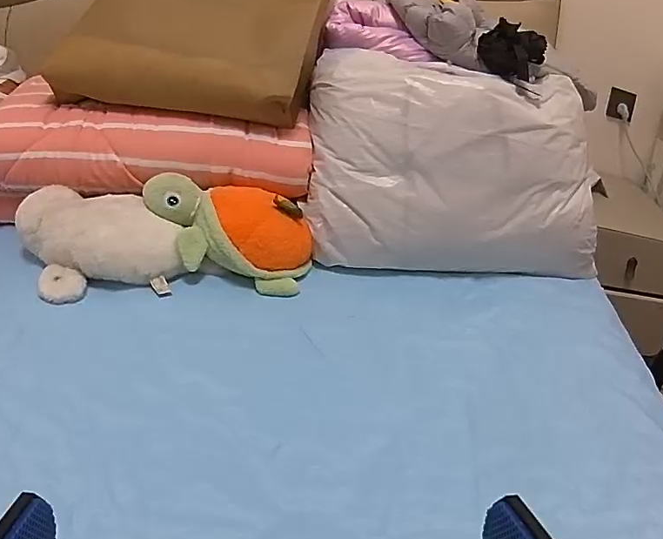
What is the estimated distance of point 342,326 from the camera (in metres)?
0.69

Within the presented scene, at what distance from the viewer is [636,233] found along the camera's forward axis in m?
1.14

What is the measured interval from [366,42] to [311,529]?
70.7 centimetres

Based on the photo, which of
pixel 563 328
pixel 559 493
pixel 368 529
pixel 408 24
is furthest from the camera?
pixel 408 24

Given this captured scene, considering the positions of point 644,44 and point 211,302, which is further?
point 644,44

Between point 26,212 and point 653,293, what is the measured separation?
54.40 inches

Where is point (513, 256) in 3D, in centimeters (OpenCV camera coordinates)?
(28.7, -2.7, 81.3)

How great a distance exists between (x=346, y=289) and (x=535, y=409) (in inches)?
12.18

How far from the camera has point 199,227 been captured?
2.381 ft

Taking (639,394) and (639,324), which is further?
(639,324)

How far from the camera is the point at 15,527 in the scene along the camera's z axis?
0.08m

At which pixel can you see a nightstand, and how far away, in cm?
(643,255), 115.9 cm

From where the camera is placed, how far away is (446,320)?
2.400 feet

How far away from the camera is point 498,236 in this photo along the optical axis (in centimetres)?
78.4

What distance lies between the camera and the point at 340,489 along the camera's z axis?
0.49 m

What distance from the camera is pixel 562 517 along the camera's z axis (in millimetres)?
477

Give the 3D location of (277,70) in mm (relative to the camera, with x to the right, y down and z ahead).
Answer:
(-72, -291, 739)

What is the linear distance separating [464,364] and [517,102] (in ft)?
1.29
